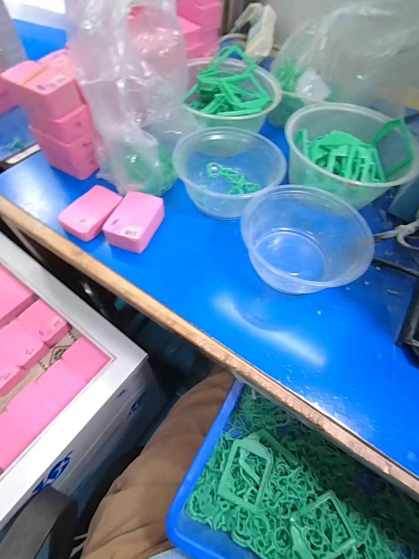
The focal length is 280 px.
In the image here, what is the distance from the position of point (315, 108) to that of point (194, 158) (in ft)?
0.585

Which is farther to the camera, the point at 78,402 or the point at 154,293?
the point at 78,402

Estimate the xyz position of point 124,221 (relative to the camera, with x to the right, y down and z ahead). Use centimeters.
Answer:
(-9.8, -6.7, 32.3)

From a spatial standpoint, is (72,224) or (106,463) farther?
(106,463)

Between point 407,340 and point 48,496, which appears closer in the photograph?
point 407,340

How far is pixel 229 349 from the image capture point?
11.13 inches

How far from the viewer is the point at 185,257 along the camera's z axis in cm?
33.9

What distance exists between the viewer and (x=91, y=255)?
1.080ft

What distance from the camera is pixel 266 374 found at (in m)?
0.272

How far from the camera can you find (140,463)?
0.434 meters

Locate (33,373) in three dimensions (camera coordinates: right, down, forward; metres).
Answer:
(-0.279, 0.150, 0.442)

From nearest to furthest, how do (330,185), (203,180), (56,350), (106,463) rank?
(330,185), (203,180), (56,350), (106,463)

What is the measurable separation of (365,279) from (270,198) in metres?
0.151

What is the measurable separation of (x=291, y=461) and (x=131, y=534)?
0.211m

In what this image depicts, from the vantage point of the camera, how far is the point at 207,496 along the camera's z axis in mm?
324

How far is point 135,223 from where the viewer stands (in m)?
0.324

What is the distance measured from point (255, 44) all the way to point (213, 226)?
1.435ft

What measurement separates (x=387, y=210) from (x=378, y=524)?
1.271 ft

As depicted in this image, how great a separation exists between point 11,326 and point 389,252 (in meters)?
0.573

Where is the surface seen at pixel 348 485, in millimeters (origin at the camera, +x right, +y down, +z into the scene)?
(172, 256, 345)

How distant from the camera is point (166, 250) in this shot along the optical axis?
13.59 inches

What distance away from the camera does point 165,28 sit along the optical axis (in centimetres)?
29.4

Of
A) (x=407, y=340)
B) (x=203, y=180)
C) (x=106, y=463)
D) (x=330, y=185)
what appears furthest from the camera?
(x=106, y=463)
